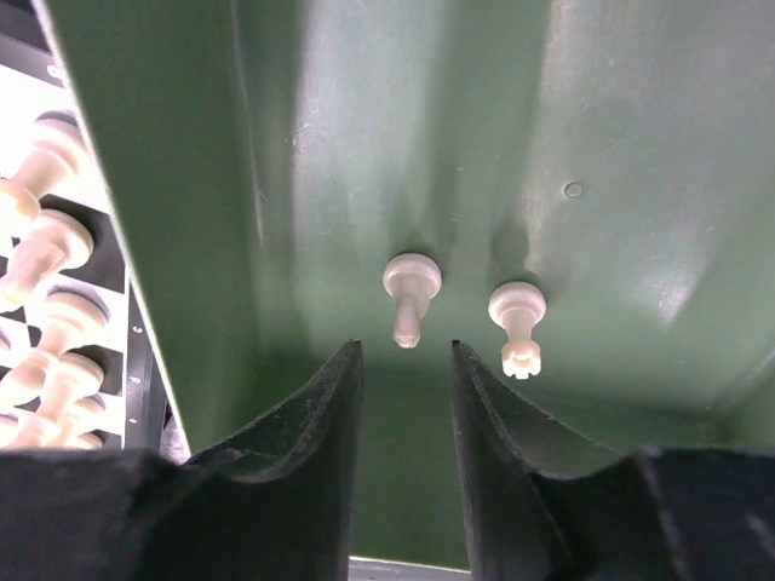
For this frame, decide whether the end effector is aligned with the chequered board @ (3,97) to within 2 inches. -> no
What is the projected distance from the fingertips to the chequered board @ (3,97) along the approach direction? (Unit: inches) -> roughly 1.1 inches
